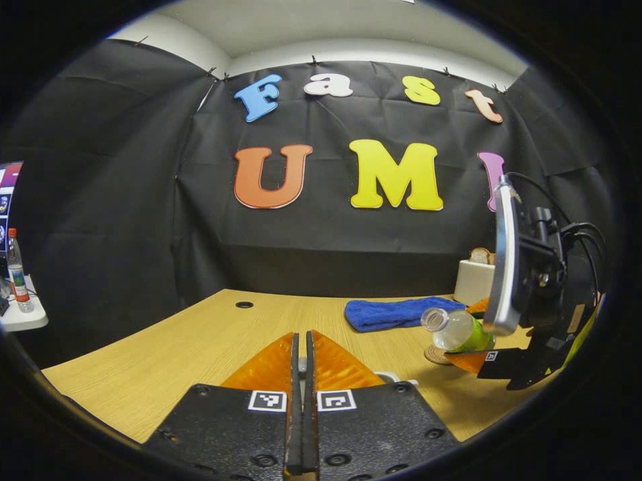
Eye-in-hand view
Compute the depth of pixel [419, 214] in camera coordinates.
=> 68.4 cm
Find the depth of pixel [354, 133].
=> 72.8 cm
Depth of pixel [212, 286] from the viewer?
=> 73.7 cm
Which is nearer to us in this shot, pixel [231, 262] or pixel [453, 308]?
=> pixel [453, 308]
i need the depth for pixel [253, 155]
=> 75.9 cm
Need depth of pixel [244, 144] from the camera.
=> 76.5 cm
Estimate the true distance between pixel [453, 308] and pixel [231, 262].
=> 73.5 cm
